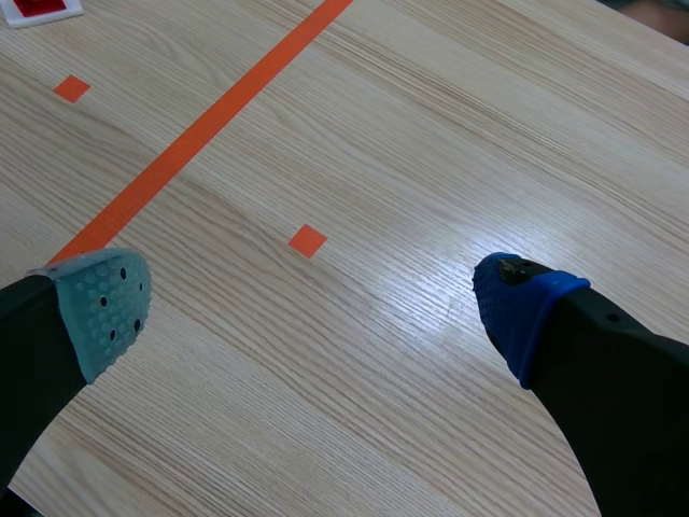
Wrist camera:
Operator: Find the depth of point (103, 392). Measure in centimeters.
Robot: Close to 24.8 cm.
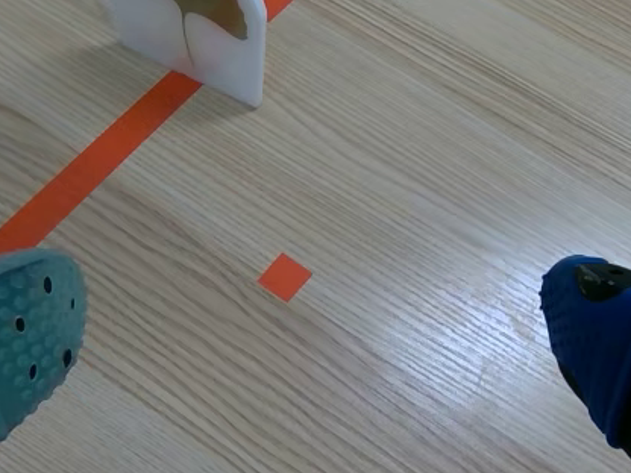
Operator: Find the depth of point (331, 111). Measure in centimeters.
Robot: Close to 35.2 cm.
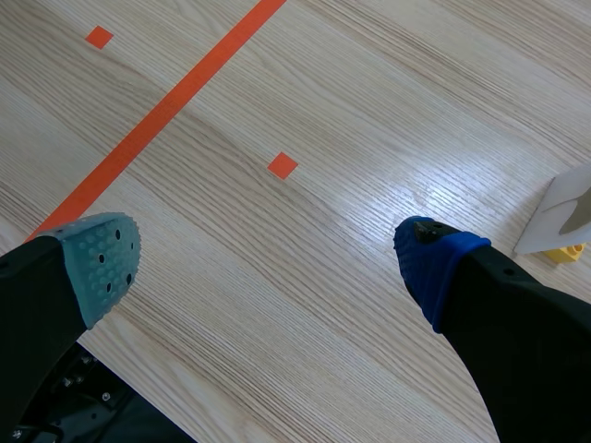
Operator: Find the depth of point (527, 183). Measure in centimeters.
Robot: Close to 33.2 cm.
